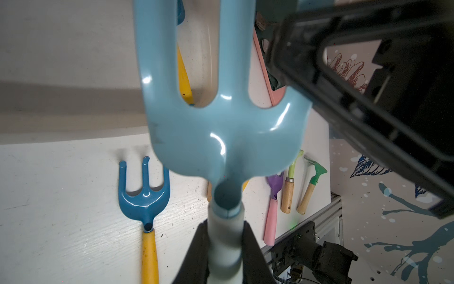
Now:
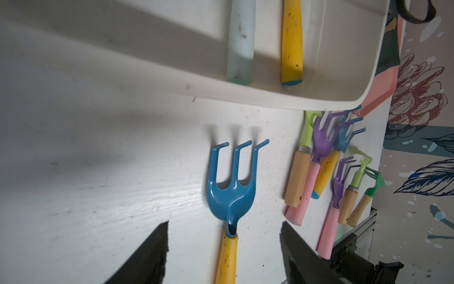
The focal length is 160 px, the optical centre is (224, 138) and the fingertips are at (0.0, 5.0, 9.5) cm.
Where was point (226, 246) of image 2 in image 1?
[143, 240]
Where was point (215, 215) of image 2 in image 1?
[129, 216]
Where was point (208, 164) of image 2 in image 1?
[118, 178]
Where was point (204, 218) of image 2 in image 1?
[122, 220]
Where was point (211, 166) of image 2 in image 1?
[120, 180]
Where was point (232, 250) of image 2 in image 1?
[149, 243]
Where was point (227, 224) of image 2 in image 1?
[143, 222]
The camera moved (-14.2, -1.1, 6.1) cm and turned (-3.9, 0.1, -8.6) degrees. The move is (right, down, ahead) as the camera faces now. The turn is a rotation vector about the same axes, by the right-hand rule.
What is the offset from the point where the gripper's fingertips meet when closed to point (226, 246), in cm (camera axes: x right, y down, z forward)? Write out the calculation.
Match in image 1: (143, 240)
Lens distortion: small
With the camera's turn undone = (143, 240) rotated by (3.9, -0.1, 8.6) degrees = (133, 213)
Parallax in x = 133 − 226 = -93 px
Pixels from centre = 133 − 224 = -91 px
Depth = (focal length × move right − pixels from centre × move ahead) / parallax = (160 × (-14.2) − (-91) × 6.1) / (-93) = (-2272 − (-555.1)) / (-93) = -1716.9 / (-93) = 18.5 cm
Right of the camera ≈ 0.2 cm
Down from the camera ≈ 11.7 cm
From the fingertips = (right, down, depth) − fingertips = (0.2, 11.7, 18.5) − (0.0, 5.0, 9.5) = (0.2, 6.7, 9.0) cm
Between the fingers? no
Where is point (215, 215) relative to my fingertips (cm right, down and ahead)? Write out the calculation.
Match in image 1: (129, 216)
Lens distortion: small
With the camera's turn undone = (129, 216) rotated by (3.9, -0.1, 8.6) degrees = (122, 189)
Parallax in x = 122 − 215 = -93 px
Pixels from centre = 122 − 224 = -102 px
Depth = (focal length × move right − pixels from centre × move ahead) / parallax = (160 × (-14.2) − (-102) × 6.1) / (-93) = (-2272 − (-622.2)) / (-93) = -1649.8 / (-93) = 17.7 cm
Right of the camera ≈ -1.0 cm
Down from the camera ≈ 7.9 cm
From the fingertips = (right, down, depth) − fingertips = (-1.0, 7.9, 17.7) − (0.0, 5.0, 9.5) = (-1.0, 2.9, 8.2) cm
Between the fingers? no
